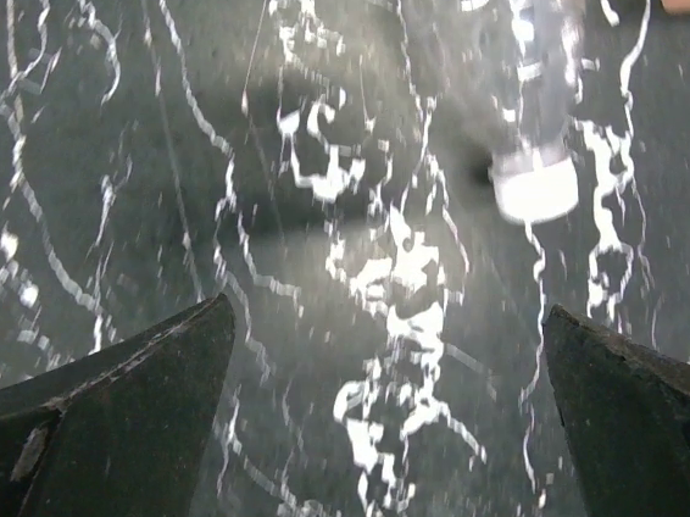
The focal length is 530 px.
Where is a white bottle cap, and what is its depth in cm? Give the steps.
Pixel: (537, 195)
Opposite edges: (497, 205), (577, 183)
Apparent size = sqrt((577 - 497)^2 + (205 - 183)^2) = 83 px
Actual size: about 3.1 cm
Distance = focal length * actual size / apparent size = 530 * 3.1 / 83 = 19.8 cm
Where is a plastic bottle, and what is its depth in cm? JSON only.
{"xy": [494, 4], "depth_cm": 17.1}
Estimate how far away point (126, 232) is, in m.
0.220
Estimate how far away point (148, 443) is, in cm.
10.0
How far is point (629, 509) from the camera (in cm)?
9.4
